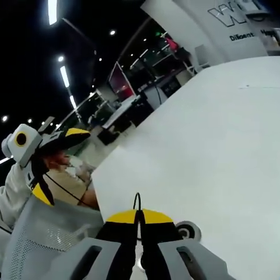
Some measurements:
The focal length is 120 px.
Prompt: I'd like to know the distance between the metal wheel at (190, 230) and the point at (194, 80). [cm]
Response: 88cm.

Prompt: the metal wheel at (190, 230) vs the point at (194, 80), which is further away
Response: The point at (194, 80).

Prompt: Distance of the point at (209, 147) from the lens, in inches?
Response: 9in.

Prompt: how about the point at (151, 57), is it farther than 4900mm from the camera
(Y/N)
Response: N.

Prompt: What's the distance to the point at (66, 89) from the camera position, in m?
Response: 3.13m.

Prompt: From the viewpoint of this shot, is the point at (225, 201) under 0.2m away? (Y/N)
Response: Y.

